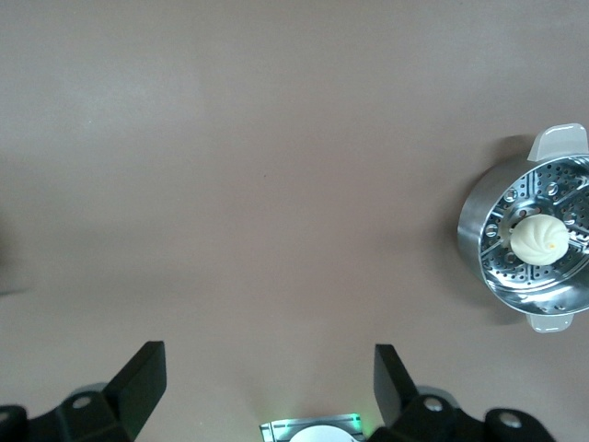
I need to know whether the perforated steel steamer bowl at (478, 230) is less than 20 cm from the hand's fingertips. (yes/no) no
